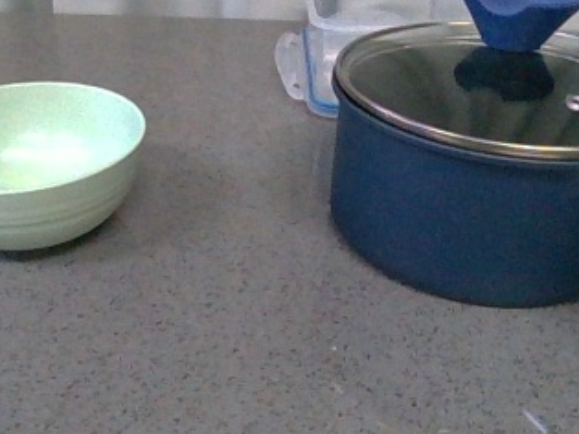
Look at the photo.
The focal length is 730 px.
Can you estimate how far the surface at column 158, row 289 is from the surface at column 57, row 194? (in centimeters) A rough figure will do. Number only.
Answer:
7
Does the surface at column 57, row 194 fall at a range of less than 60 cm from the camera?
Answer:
Yes.
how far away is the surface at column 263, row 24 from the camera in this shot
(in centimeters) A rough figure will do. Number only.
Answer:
73
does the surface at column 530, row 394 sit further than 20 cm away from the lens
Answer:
Yes.
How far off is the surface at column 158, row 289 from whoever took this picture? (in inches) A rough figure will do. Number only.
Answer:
14
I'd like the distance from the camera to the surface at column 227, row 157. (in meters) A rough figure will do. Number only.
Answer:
0.49
